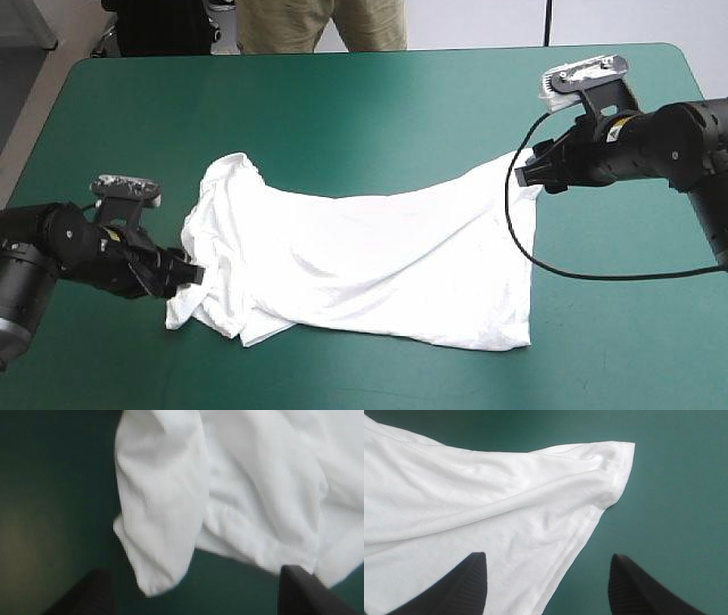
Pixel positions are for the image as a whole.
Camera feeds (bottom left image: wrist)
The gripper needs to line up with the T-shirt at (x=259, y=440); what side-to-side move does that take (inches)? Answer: right 1.6 in
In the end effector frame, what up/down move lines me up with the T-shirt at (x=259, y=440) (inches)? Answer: up 0.6 in
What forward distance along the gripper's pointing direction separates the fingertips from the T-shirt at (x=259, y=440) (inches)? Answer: 5.4 in
